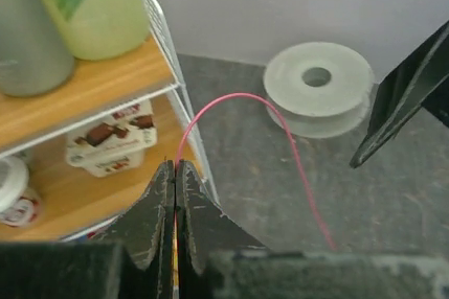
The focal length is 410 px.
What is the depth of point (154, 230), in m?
0.086
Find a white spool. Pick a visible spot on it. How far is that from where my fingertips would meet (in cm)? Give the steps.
Where the fingertips would meet: at (174, 172), depth: about 14.9 cm
White spool: at (317, 82), depth: about 78.8 cm
Forward = object depth - fingertip depth = 78.8 - 14.9 = 63.9 cm
Right of the fingertips: about 26.5 cm
Down from the fingertips: about -9.1 cm
Distance = sqrt(forward^2 + right^2 + down^2) = sqrt(63.9^2 + 26.5^2 + (-9.1)^2) = 69.8 cm
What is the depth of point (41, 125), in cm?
35.5
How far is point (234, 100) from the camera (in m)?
0.879
